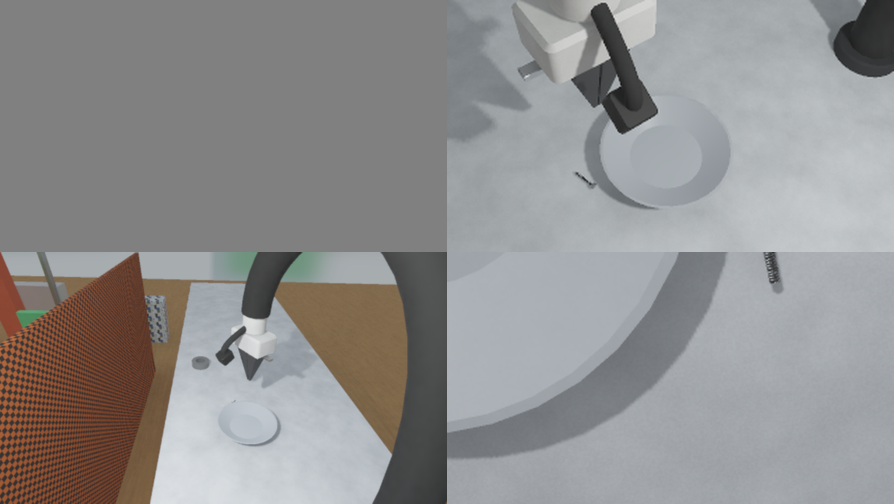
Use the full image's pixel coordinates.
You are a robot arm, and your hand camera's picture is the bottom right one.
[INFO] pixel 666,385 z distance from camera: 18.9 centimetres
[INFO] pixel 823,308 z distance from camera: 17.9 centimetres
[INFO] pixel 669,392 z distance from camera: 19.1 centimetres
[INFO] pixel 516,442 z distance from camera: 19.8 centimetres
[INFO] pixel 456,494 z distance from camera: 20.7 centimetres
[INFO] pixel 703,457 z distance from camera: 20.1 centimetres
